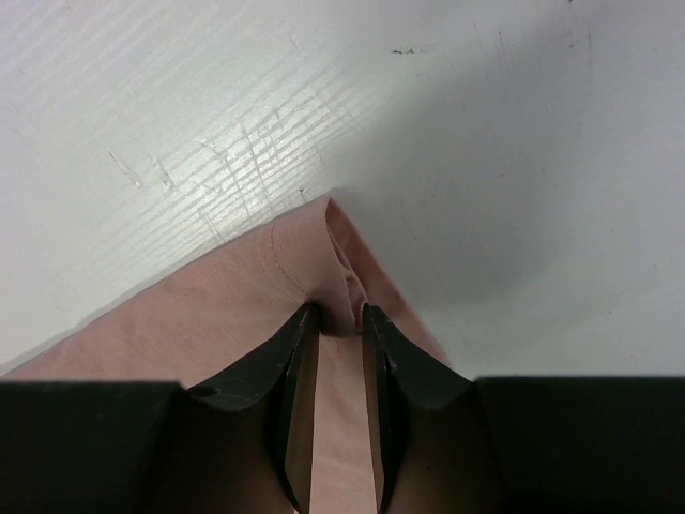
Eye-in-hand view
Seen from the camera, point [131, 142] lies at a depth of 139 millimeters.
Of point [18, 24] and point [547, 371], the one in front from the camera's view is point [18, 24].
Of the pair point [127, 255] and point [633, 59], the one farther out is point [127, 255].
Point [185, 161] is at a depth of 140 millimeters.
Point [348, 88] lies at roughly 129 millimeters from the camera.
